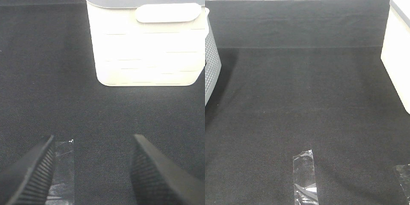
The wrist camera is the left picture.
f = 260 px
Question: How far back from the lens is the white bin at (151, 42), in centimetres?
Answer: 32.6 cm

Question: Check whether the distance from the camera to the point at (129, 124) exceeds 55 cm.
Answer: No

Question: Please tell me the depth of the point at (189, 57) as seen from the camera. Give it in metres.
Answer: 0.350 m

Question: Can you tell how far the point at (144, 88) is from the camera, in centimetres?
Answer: 40.3 cm

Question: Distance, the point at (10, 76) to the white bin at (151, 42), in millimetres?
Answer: 234 mm

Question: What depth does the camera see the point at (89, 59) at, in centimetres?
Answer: 44.3 cm

